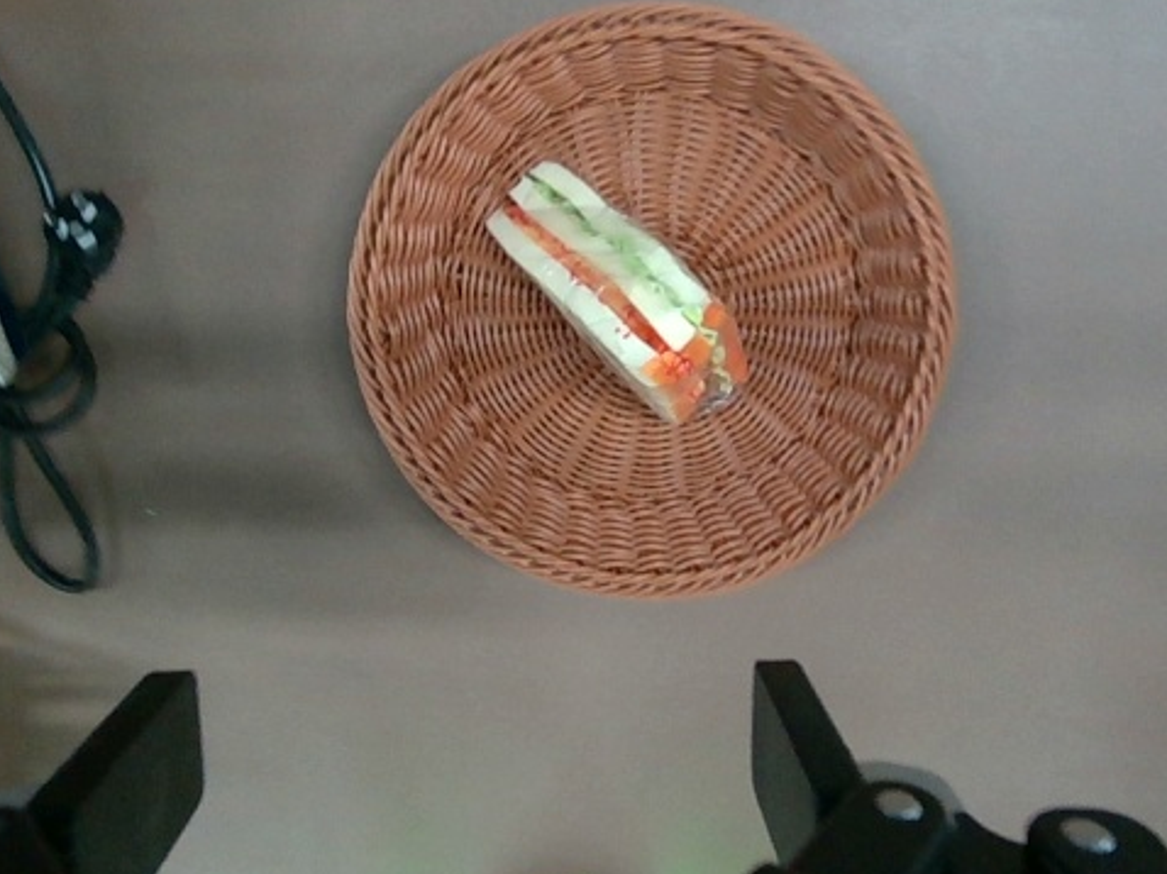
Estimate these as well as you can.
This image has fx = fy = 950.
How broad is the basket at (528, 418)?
Roughly 0.288 m.
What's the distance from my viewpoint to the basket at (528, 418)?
Depth: 0.511 m.
